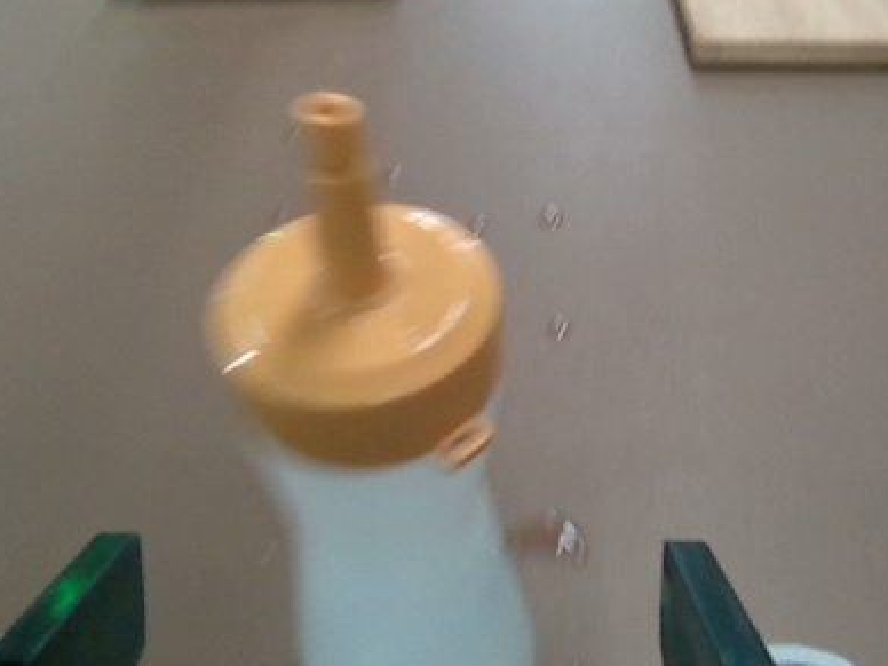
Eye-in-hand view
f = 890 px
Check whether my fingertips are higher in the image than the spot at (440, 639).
Yes.
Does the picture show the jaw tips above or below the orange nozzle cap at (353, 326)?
The jaw tips appear below the orange nozzle cap at (353, 326) in the picture.
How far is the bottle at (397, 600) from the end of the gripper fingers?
1.3 inches away.
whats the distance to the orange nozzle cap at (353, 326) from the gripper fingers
1.8 inches, roughly.
